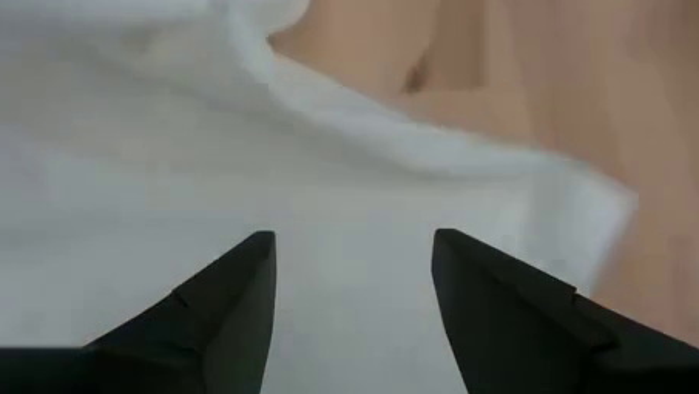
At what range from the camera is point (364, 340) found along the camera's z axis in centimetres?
14.6

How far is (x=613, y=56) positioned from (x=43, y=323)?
0.201m

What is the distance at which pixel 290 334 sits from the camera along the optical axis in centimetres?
14.5

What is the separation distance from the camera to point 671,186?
163 millimetres

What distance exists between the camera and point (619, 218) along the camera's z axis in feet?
0.523

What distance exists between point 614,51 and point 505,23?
37 mm

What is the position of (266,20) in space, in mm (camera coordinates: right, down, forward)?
(-29, -62, 170)

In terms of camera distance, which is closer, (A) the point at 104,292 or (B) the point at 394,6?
(A) the point at 104,292

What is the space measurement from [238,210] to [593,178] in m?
0.110

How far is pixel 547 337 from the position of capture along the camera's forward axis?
0.217 feet

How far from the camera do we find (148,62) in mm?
165

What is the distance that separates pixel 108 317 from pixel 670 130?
0.184 meters

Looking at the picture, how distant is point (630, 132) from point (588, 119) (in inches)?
0.52

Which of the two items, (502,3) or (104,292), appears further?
(502,3)

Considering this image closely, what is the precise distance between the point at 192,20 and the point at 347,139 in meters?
0.069

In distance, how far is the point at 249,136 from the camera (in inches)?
6.30

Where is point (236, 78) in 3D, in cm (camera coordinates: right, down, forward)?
(-3.9, -4.0, 16.5)

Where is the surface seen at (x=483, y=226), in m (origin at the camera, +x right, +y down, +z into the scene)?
(0.040, 0.009, 0.157)

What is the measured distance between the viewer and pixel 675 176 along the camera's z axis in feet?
0.538

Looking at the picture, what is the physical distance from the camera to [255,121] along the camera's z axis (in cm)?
16.1
